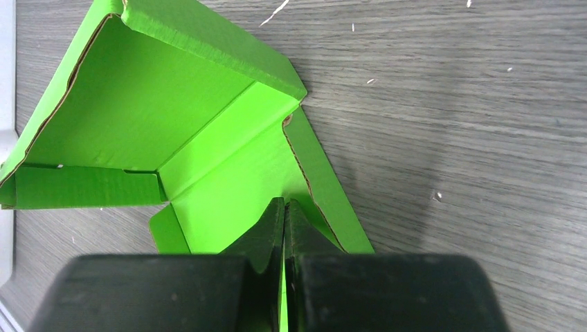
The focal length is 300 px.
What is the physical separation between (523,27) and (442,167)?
0.048 meters

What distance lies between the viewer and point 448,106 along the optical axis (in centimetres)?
10.2

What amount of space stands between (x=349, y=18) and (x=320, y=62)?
0.020 m

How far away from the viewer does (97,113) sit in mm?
121

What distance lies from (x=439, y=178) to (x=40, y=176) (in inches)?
6.78

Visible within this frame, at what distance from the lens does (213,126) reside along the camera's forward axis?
15.9 centimetres

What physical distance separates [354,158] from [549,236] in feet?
0.221

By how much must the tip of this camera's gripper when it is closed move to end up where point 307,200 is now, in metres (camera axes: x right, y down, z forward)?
(0.011, -0.004, -0.014)

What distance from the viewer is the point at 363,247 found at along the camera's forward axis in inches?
4.66

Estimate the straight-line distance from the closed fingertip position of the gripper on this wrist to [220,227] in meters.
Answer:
0.042

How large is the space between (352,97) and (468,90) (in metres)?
0.040

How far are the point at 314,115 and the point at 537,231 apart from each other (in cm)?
8.7

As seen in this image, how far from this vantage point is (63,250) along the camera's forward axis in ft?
0.896

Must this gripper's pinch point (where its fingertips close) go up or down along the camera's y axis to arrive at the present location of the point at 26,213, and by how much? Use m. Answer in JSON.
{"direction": "down", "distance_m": 0.027}

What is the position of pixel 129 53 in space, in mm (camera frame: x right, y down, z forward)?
(-54, -39, 100)

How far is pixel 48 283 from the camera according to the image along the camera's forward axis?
299 mm

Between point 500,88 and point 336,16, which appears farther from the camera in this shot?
point 336,16

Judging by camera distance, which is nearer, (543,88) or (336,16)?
(543,88)

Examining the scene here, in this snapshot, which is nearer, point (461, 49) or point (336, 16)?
point (461, 49)

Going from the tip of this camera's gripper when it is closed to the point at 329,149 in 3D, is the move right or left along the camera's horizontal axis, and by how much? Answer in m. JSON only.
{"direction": "right", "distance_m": 0.020}

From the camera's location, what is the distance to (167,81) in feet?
0.391

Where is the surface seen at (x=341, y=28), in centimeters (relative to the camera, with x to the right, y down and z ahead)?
(2.0, -5.6, 11.8)

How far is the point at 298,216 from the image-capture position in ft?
0.381

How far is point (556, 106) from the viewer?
8.8 centimetres

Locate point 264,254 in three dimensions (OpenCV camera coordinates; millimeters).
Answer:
(-7, 23, 80)
